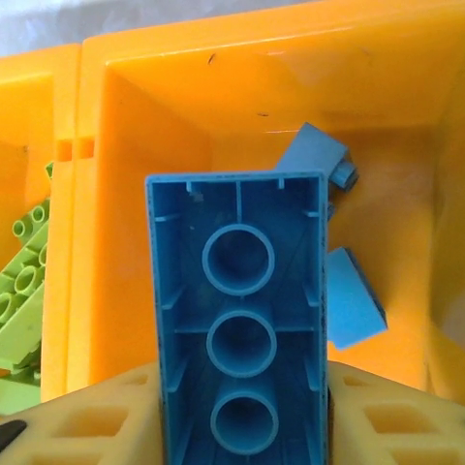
Input: Suppose a half-photo thumbnail must include the part of the orange bin at [423, 84]. Which half, left or right, should it show?
Output: Right.
Input: A puck slides from the orange bin at [423, 84] horizontally toward the left border of the image. Will it go over the image's central vertical line?
Output: Yes.
